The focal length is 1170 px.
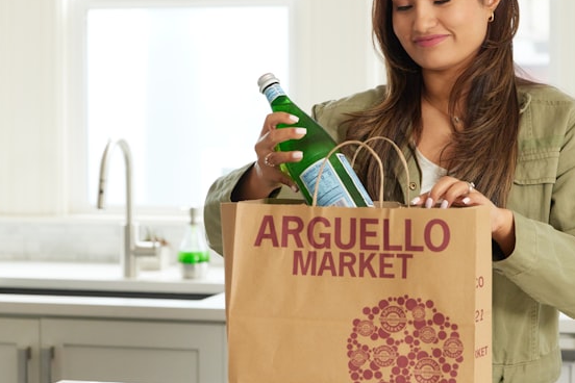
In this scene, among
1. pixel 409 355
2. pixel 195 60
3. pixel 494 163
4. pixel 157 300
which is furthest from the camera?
pixel 195 60

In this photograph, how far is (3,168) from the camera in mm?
3834

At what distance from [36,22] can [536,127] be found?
7.84 ft

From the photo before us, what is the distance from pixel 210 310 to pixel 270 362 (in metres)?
1.56

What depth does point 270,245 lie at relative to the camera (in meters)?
1.26

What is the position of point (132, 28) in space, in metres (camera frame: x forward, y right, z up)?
(3.86, -0.51, 0.54)

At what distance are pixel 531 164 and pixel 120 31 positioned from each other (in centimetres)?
236

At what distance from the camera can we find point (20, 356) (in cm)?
298

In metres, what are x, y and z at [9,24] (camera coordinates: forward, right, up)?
(3.80, -0.90, 0.54)

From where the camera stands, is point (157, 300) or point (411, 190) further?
point (157, 300)

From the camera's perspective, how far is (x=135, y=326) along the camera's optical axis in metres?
2.89

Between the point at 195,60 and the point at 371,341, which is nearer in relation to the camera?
the point at 371,341

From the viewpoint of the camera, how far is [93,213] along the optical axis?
3882mm

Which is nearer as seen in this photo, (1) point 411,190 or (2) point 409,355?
(2) point 409,355

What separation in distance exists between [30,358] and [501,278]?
1.61 meters

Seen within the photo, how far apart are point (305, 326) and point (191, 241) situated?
2.13 metres

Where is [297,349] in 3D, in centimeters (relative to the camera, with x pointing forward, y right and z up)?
(126, 1, -17)

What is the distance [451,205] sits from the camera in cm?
133

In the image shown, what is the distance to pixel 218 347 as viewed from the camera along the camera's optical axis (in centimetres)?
285

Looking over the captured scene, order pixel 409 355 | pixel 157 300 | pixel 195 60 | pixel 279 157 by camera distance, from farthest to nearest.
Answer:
pixel 195 60 > pixel 157 300 > pixel 279 157 > pixel 409 355

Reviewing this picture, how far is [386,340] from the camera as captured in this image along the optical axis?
1234mm

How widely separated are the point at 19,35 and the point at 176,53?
0.51 metres

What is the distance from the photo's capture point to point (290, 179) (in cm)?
162
